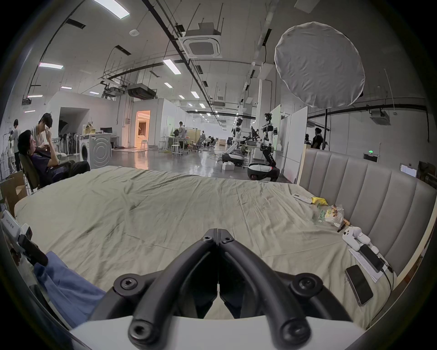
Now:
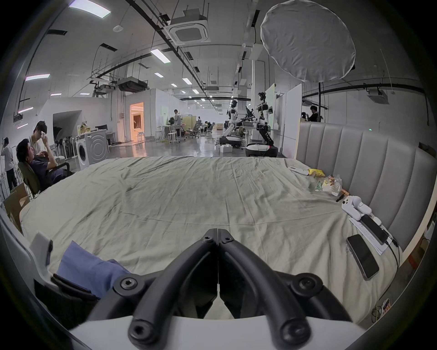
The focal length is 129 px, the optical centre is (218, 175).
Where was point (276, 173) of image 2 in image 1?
[281, 201]
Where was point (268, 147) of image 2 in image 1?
[270, 168]
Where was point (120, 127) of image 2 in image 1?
[125, 132]
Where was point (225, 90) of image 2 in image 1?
[231, 107]
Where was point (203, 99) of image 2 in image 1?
[208, 114]
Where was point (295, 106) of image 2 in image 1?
[300, 129]
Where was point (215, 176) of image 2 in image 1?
[221, 202]
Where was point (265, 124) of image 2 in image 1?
[269, 145]
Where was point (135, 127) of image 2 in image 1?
[139, 134]
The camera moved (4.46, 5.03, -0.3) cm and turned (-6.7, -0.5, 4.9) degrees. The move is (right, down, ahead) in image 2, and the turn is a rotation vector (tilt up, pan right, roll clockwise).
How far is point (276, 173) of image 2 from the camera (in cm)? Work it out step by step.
Same point in image 1: (281, 201)
Lens distortion: too large to triangulate
Estimated depth ≈ 70.7 cm
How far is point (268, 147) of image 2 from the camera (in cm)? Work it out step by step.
Same point in image 1: (270, 168)
Lens distortion: small
With the camera's turn undone = (270, 168) rotated by (6.7, 0.5, -4.9) degrees = (271, 148)
Disparity in x = 271 − 268 = 3 px, too small to triangulate
Estimated depth ≈ 258.2 cm
